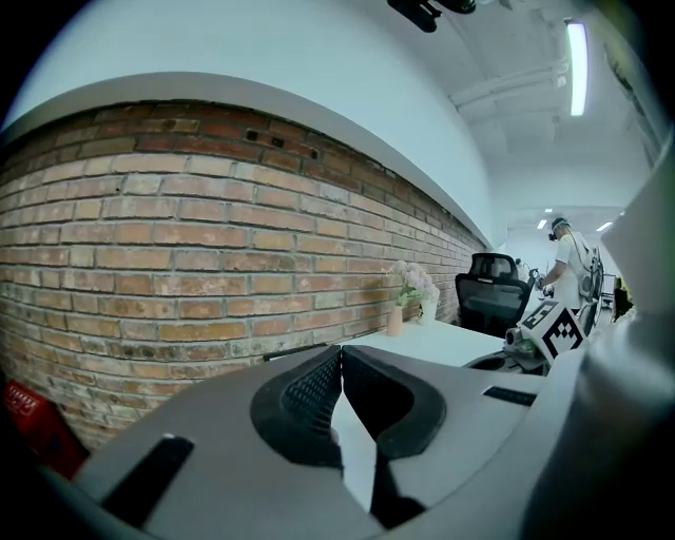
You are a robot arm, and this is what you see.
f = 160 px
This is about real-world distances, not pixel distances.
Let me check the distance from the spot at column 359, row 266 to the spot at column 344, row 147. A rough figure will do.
437 millimetres
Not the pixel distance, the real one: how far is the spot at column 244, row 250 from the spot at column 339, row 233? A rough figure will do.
285 millimetres
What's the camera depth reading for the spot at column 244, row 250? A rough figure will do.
358 millimetres
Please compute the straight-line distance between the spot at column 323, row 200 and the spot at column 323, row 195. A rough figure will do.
17 millimetres
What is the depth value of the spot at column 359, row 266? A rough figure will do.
559 millimetres
